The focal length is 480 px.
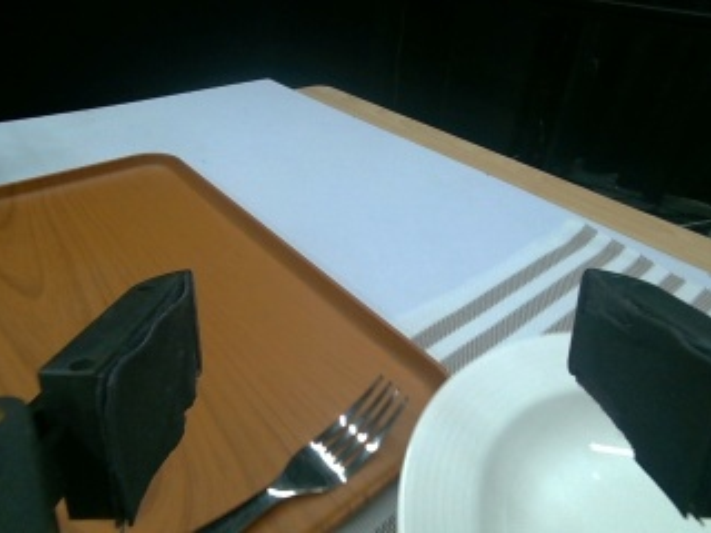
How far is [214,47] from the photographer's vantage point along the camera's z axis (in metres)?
0.86

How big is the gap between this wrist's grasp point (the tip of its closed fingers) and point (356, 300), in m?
0.18

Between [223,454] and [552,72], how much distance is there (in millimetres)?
1538

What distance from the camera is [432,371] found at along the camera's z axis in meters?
0.25

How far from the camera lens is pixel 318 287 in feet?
1.02

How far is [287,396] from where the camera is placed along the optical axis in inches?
9.56

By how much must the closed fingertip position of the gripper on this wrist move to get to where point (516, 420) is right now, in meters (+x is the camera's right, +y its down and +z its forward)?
(0.064, 0.060, 0.097)

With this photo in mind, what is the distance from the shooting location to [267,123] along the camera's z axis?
1.838 ft

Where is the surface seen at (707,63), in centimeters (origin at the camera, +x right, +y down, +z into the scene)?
(99.7, -57.7, 138.8)

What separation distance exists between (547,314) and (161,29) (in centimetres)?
76.2

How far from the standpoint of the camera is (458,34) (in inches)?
61.26

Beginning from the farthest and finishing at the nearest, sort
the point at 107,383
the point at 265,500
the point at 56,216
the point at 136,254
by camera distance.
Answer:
the point at 56,216 → the point at 136,254 → the point at 265,500 → the point at 107,383

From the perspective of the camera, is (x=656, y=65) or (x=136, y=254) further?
(x=656, y=65)

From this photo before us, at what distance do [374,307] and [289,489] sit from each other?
0.13 m

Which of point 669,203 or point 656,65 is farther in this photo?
point 669,203

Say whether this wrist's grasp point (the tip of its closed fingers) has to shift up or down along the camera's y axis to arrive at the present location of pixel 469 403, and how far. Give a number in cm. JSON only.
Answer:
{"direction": "down", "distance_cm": 5.2}

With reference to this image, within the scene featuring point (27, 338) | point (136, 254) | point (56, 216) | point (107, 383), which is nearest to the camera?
point (107, 383)

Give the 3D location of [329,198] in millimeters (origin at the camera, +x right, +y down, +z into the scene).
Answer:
(-22, -59, 420)

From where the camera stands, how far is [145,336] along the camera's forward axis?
0.07 m

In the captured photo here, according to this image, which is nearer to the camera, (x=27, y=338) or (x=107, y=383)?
(x=107, y=383)

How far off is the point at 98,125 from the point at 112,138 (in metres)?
0.05

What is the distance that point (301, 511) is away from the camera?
0.640 ft

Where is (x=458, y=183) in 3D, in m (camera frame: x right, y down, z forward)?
(0.097, -0.079, 0.460)

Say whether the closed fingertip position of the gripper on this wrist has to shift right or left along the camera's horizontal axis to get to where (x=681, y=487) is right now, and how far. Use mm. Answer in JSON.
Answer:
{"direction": "right", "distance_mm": 42}

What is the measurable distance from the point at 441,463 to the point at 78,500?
147 mm

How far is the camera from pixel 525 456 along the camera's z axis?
0.678 ft

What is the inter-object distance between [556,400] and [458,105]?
62.35 inches
